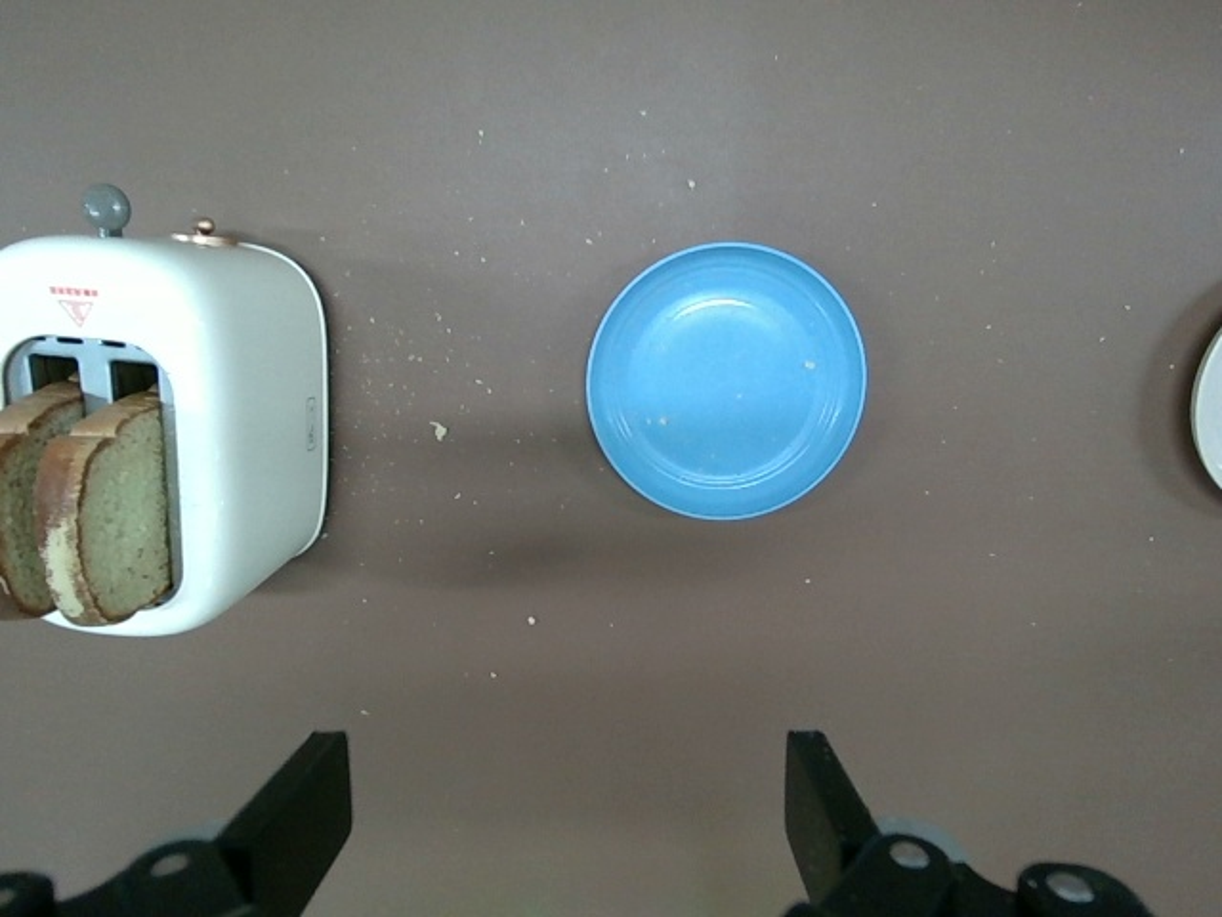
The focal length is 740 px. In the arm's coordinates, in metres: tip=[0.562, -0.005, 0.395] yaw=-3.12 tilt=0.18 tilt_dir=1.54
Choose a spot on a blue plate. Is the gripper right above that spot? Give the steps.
Blue plate: pixel (726, 379)
Where the gripper would land: (607, 408)
Error right in the picture ≈ 0.087 m
Error up in the picture ≈ 0.018 m
Picture right, in the arm's axes = (cos(yaw), sin(yaw)) = (cos(-3.12), sin(-3.12)) = (-1.000, -0.022)
Picture up, in the arm's axes = (-sin(yaw), cos(yaw)) = (0.022, -1.000)
Move = error right × picture right + error up × picture up = 0.087 × (-1.000, -0.022) + 0.018 × (0.022, -1.000) = (-0.087, -0.020) m
New position = tip + move = (0.562, -0.005) + (-0.087, -0.020) = (0.475, -0.025) m
Length of the move = √((-0.087)² + (-0.020)²) = 0.089 m
Lined up (within 0.02 m)? 0.089 ≥ 0.02, so no
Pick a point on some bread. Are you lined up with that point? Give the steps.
Bread: pixel (86, 501)
Where the gripper would land: (607, 408)
Error right in the picture ≈ -0.234 m
Error up in the picture ≈ 0.003 m
Picture right, in the arm's axes = (cos(yaw), sin(yaw)) = (cos(-3.12), sin(-3.12)) = (-1.000, -0.022)
Picture up, in the arm's axes = (-sin(yaw), cos(yaw)) = (0.022, -1.000)
Move = error right × picture right + error up × picture up = -0.234 × (-1.000, -0.022) + 0.003 × (0.022, -1.000) = (0.234, 0.002) m
New position = tip + move = (0.562, -0.005) + (0.234, 0.002) = (0.796, -0.003) m
Length of the move = √(0.234² + 0.002²) = 0.234 m
Lined up (within 0.02 m)? 0.234 ≥ 0.02, so no
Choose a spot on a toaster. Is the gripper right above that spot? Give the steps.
Toaster: pixel (182, 430)
Where the gripper would land: (607, 408)
Error right in the picture ≈ -0.222 m
Error up in the picture ≈ 0.023 m (measured in the arm's xy plane; from this camera angle, the point appears below the landing spot)
Picture right, in the arm's axes = (cos(yaw), sin(yaw)) = (cos(-3.12), sin(-3.12)) = (-1.000, -0.022)
Picture up, in the arm's axes = (-sin(yaw), cos(yaw)) = (0.022, -1.000)
Move = error right × picture right + error up × picture up = -0.222 × (-1.000, -0.022) + 0.023 × (0.022, -1.000) = (0.223, -0.018) m
New position = tip + move = (0.562, -0.005) + (0.223, -0.018) = (0.785, -0.023) m
Length of the move = √(0.223² + (-0.018)²) = 0.224 m
Lined up (within 0.02 m)? 0.224 ≥ 0.02, so no
